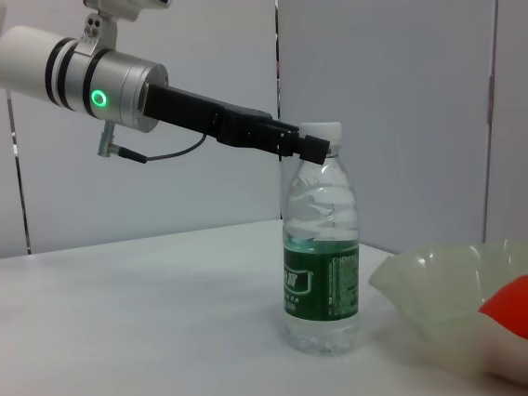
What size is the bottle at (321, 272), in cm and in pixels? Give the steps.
Actual span ~ 17.8 cm
Edge pixels: (321, 123), (321, 353)
Span in pixels = 353 - 123 = 230 px
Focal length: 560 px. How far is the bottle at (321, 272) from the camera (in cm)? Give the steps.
Distance from the camera = focal length * actual span / span in pixels = 560 * 17.8 / 230 = 43.3 cm
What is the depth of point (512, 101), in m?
0.538
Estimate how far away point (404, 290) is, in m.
0.476
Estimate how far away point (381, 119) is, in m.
0.702
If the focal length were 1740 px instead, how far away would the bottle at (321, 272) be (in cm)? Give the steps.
Distance from the camera = focal length * actual span / span in pixels = 1740 * 17.8 / 230 = 134.7 cm
